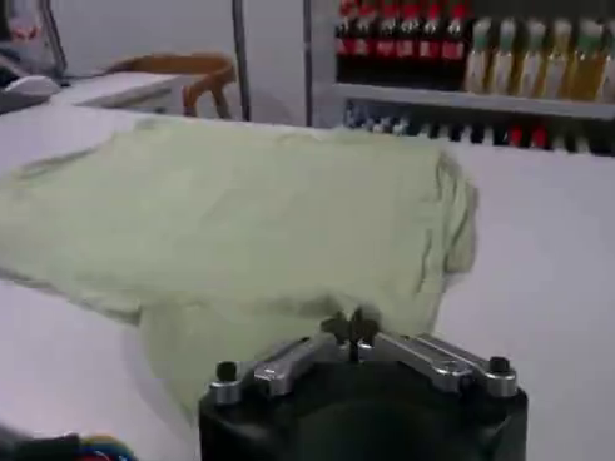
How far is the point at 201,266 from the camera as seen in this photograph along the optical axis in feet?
1.223

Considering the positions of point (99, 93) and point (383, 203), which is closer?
point (383, 203)

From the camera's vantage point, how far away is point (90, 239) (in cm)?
42.1

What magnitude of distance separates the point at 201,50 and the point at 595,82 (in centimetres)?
182.7

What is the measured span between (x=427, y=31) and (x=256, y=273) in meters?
1.171

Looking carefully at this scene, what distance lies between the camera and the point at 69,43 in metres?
2.530

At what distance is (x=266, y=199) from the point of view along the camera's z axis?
48.8 cm

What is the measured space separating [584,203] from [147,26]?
241.2 centimetres

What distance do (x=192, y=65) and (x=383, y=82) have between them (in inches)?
38.75

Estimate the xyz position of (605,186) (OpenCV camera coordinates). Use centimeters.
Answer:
(37.6, -5.6, 49.3)

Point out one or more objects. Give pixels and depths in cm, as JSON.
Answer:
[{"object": "shirt", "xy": [248, 226], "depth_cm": 43.4}]

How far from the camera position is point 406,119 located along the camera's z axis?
1.486 metres

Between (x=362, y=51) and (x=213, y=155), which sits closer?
(x=213, y=155)

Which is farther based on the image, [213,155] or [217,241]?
[213,155]

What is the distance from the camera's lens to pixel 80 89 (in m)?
1.090

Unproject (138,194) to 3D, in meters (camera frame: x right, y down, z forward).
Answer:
(-0.201, -0.042, 0.512)

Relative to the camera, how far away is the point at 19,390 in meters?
0.264

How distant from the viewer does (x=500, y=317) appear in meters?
0.298
